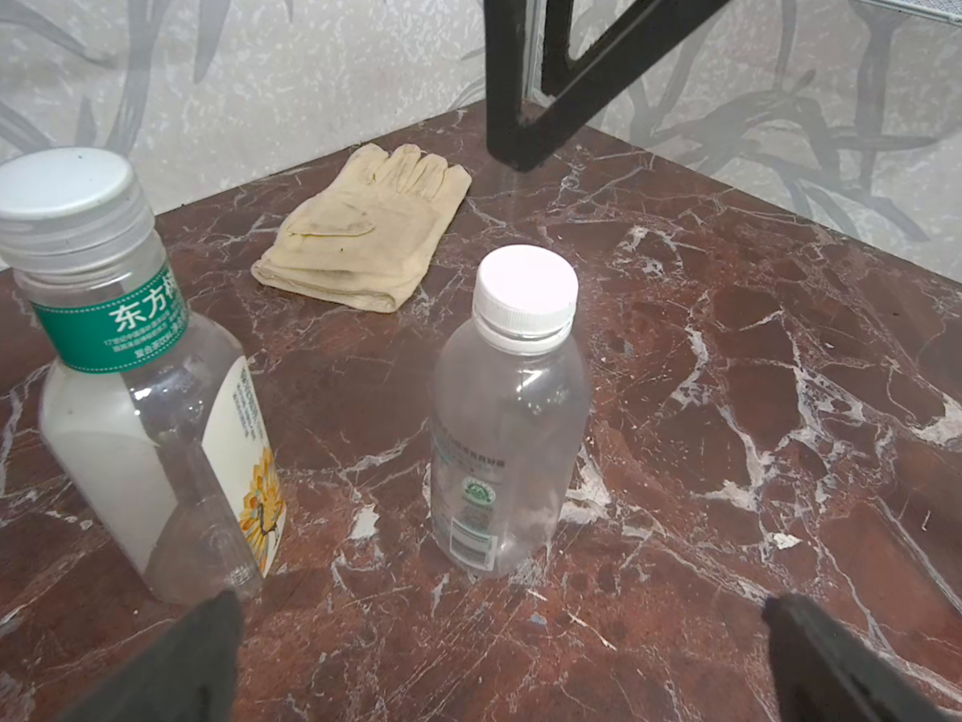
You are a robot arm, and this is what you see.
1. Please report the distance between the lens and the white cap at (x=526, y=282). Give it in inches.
8.1 in
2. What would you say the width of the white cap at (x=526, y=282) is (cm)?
3.8 cm
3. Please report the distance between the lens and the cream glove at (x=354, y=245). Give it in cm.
49.0 cm
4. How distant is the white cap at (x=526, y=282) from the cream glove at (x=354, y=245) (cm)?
32.2 cm
